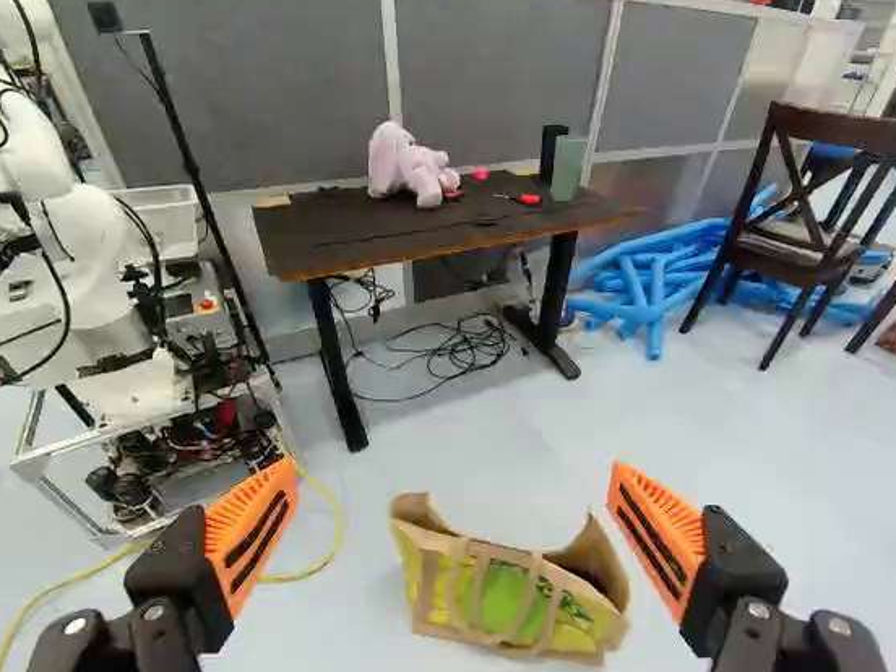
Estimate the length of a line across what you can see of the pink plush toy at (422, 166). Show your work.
Real size ≈ 24.7 cm
Edge pixels: (369, 154), (457, 175)
Size in the image = sqrt((457 - 369)^2 + (175 - 154)^2) = 90 px
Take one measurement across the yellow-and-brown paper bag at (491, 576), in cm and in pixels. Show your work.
Real size ≈ 43.9 cm
Edge pixels: (402, 566), (626, 593)
Size in the image = sqrt((626 - 402)^2 + (593 - 566)^2) = 226 px
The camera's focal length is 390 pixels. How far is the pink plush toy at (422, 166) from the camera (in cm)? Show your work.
Distance = focal length * real size / size in the image = 390 * 24.7 / 90 = 107.0 cm
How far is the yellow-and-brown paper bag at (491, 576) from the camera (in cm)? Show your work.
Distance = focal length * real size / size in the image = 390 * 43.9 / 226 = 75.8 cm
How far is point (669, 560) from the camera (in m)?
0.130
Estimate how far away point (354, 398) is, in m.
1.490
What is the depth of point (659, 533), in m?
0.136
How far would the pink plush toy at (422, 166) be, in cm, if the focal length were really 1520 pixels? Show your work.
Distance = focal length * real size / size in the image = 1520 * 24.7 / 90 = 417.2 cm
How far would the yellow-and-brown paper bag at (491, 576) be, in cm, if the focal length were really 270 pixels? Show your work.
Distance = focal length * real size / size in the image = 270 * 43.9 / 226 = 52.4 cm
